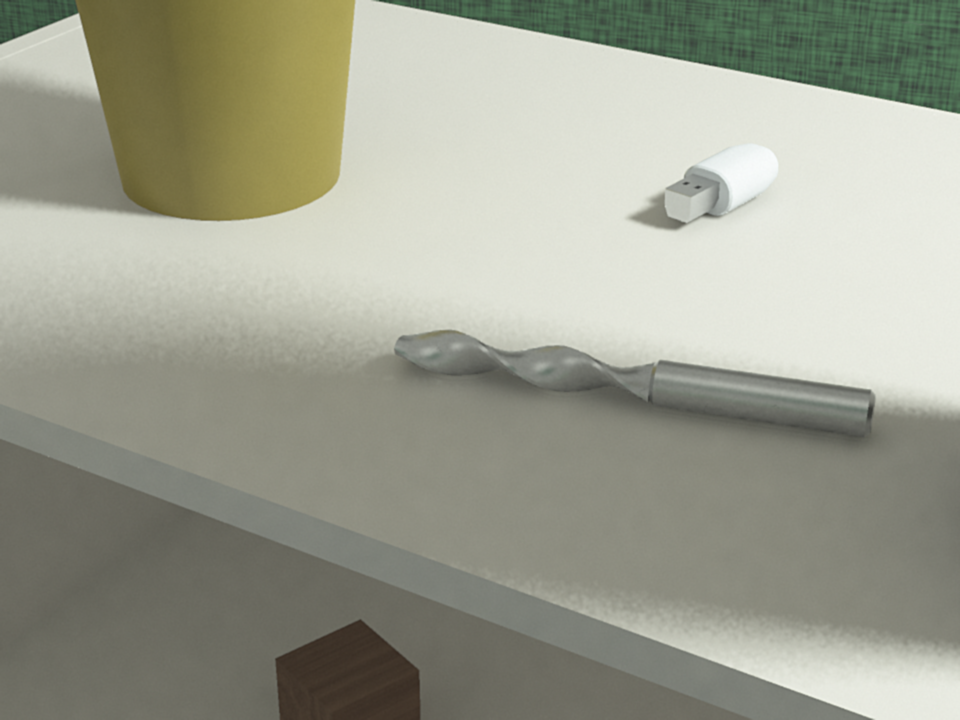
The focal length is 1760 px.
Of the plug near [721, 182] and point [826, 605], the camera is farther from the plug near [721, 182].
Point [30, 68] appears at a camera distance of 20.8 inches.
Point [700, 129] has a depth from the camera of 19.1 inches.
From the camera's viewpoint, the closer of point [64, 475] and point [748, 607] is point [748, 607].
